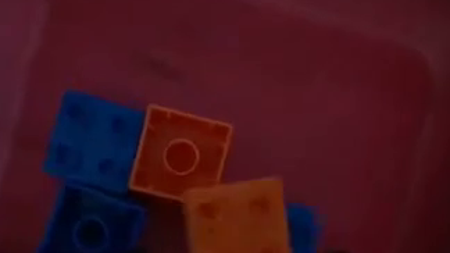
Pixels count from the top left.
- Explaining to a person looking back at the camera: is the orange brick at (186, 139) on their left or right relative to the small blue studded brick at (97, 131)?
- left
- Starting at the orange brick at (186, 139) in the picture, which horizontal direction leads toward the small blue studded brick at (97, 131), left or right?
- left
